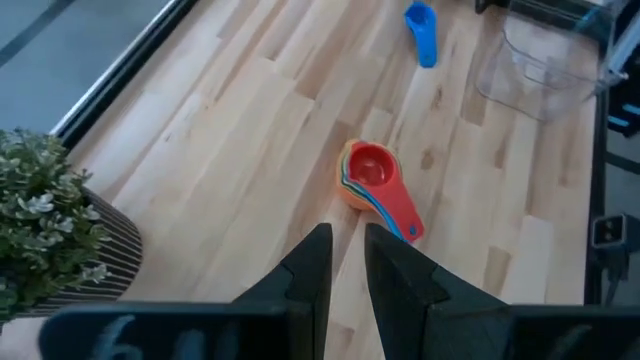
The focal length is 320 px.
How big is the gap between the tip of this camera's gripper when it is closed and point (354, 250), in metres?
0.331

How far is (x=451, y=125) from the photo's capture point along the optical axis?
52.5 cm

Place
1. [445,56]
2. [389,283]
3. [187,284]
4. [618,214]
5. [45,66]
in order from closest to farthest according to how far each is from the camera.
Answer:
[389,283]
[187,284]
[618,214]
[445,56]
[45,66]

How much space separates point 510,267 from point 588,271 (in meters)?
0.114

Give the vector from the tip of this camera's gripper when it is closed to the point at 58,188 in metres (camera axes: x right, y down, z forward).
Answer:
(-0.218, -0.014, 0.143)

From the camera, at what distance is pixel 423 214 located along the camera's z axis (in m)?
0.460

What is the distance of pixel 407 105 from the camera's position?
0.533 metres

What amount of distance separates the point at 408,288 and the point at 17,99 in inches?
77.33

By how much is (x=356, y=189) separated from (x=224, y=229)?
0.181 meters

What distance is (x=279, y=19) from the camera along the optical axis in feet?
1.916

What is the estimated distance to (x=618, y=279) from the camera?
0.416 m

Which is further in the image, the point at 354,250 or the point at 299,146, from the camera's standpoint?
the point at 299,146

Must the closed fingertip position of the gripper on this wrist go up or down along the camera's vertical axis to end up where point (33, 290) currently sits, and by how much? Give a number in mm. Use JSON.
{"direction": "down", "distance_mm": 61}

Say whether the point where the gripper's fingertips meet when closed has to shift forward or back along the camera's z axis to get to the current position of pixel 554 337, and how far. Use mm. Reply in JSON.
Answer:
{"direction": "back", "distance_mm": 73}

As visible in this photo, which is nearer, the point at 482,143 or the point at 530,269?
the point at 530,269

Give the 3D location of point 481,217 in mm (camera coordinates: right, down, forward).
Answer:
(230, 50, 465)

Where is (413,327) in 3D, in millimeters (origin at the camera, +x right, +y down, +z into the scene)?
(19, 29, 66)

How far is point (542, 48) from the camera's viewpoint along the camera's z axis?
24.23 inches

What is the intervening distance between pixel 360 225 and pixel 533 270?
0.246 m

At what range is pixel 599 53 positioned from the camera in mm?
623

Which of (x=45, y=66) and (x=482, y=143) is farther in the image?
(x=45, y=66)

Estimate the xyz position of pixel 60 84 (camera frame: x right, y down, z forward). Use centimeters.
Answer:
(-119.7, -44.9, 146.6)

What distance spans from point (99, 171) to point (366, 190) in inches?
14.34

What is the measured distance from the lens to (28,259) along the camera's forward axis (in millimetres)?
234

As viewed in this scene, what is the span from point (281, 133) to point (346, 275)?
227 mm

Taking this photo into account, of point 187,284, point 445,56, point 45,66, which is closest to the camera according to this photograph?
point 187,284

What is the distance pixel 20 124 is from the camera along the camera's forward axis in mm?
1375
